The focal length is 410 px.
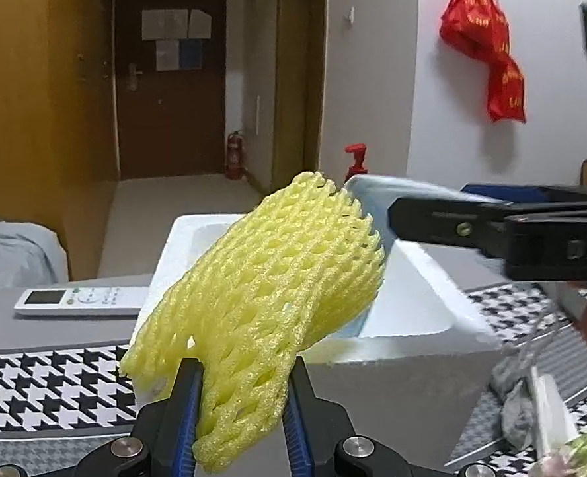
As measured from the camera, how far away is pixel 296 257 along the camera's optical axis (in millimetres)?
129

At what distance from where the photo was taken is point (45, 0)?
96.2 centimetres

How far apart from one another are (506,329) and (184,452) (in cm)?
50.4

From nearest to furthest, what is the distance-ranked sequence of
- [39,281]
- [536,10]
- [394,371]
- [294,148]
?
[394,371]
[39,281]
[536,10]
[294,148]

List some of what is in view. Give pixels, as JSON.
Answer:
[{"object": "yellow foam net", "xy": [270, 293]}]

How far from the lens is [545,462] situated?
9.79 inches

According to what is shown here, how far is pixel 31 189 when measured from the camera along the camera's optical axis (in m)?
1.187

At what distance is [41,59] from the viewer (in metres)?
1.038

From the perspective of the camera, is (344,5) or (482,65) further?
(344,5)

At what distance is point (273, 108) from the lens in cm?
288.5

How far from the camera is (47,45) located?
3.378 feet

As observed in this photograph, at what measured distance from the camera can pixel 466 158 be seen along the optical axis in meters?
1.600

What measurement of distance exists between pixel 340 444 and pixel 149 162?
3.962 meters

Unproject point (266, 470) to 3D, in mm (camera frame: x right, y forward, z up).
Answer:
(-11, 189, -121)

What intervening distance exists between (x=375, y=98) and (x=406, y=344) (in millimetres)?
1659

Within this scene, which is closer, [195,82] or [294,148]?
[294,148]

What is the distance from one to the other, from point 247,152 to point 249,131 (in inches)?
8.13

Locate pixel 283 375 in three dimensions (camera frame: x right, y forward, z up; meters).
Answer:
(-0.002, 0.100, -0.035)
